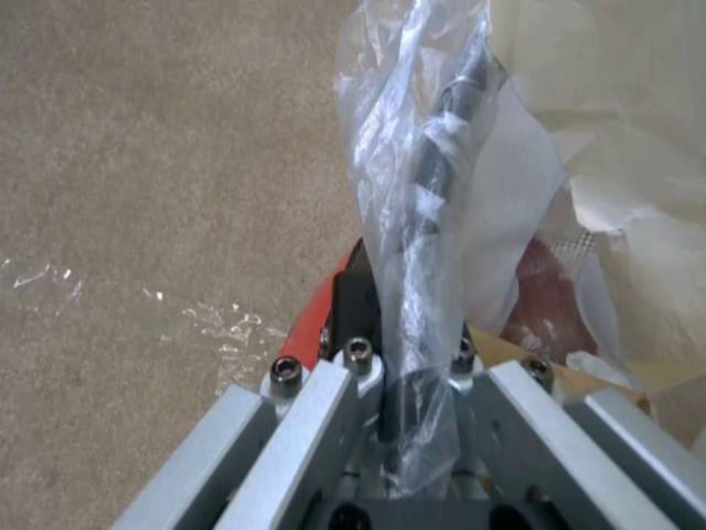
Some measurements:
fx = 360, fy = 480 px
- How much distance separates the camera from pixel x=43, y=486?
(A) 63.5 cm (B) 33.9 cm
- B
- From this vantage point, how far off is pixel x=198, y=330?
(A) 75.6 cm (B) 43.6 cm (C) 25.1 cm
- B
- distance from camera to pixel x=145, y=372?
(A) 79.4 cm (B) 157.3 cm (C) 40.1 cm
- C
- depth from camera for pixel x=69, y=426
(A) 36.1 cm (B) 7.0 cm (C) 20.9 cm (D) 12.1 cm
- A
